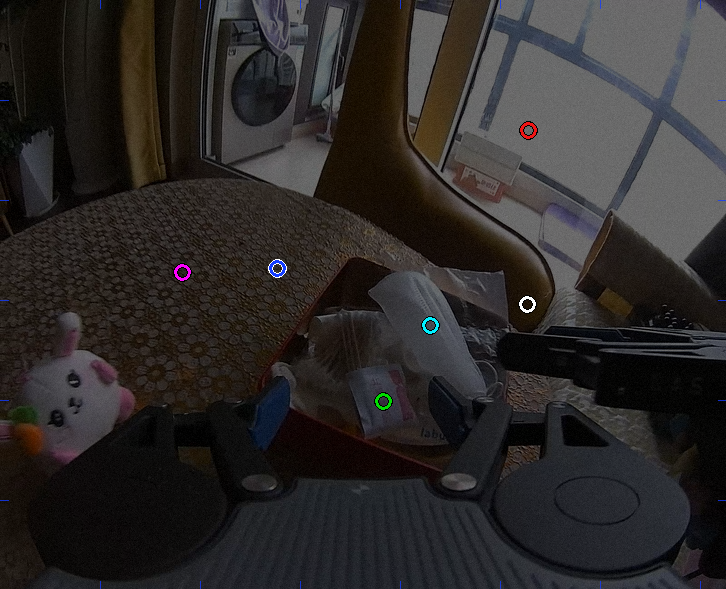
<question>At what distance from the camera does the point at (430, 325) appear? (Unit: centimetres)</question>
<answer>26.5cm</answer>
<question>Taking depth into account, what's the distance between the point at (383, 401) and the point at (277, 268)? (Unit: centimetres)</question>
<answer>23.6cm</answer>
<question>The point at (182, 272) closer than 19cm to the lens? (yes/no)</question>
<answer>No</answer>
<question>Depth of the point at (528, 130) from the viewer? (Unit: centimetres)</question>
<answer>190.6cm</answer>
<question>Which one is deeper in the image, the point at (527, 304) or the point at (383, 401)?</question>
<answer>The point at (527, 304)</answer>
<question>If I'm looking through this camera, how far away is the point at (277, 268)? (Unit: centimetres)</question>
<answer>40.4cm</answer>
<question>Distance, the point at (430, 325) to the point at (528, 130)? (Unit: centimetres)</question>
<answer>230.8cm</answer>
